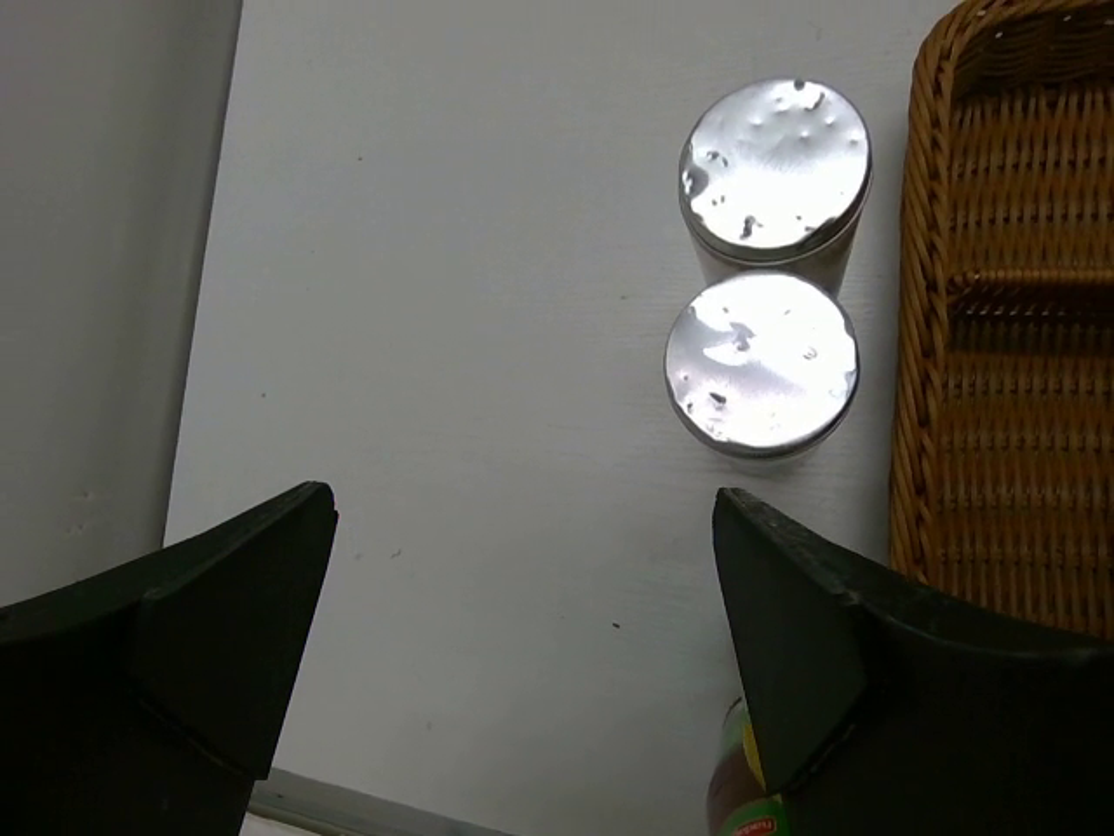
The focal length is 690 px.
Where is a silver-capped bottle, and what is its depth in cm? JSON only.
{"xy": [775, 161], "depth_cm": 21.1}
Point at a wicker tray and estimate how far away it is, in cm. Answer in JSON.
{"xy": [1003, 431], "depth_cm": 30.8}
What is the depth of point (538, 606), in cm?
37.3
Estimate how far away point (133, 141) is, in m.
0.479
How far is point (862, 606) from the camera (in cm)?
8.1
